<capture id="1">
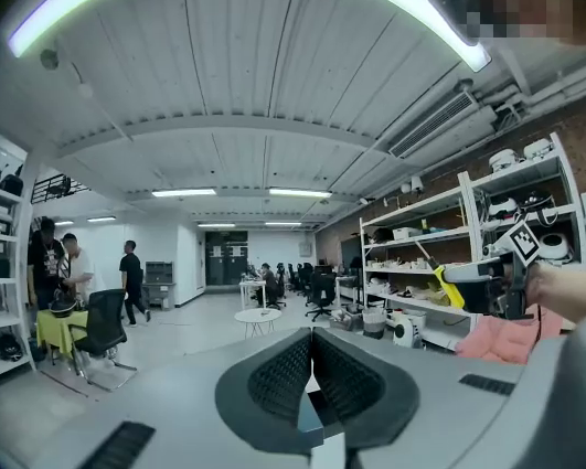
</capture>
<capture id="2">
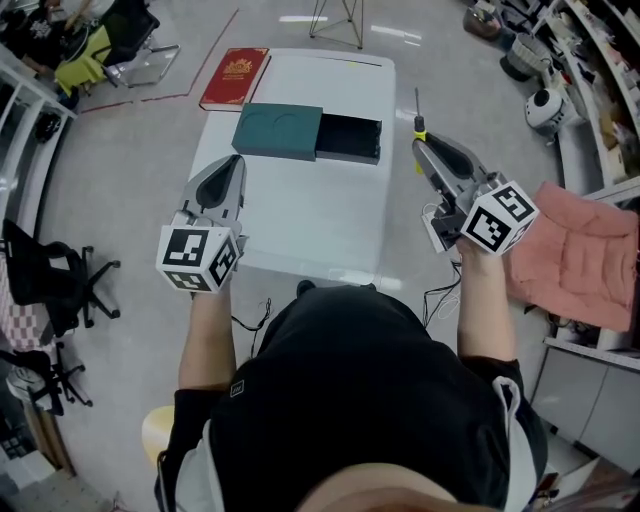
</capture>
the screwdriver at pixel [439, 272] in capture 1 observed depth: 0.7 feet.
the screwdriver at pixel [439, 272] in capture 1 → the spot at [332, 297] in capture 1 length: 10.6 feet.
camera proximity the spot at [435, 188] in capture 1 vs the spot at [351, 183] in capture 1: The spot at [435, 188] in capture 1.
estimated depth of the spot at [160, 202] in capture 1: 13.3 feet.
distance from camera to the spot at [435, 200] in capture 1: 5.2 feet.
